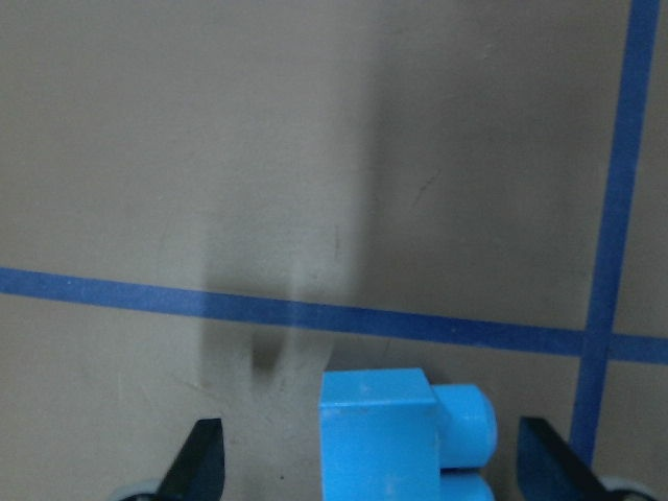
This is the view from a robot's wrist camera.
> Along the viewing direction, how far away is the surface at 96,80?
Around 0.178 meters.
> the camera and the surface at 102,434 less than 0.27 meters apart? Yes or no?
Yes.
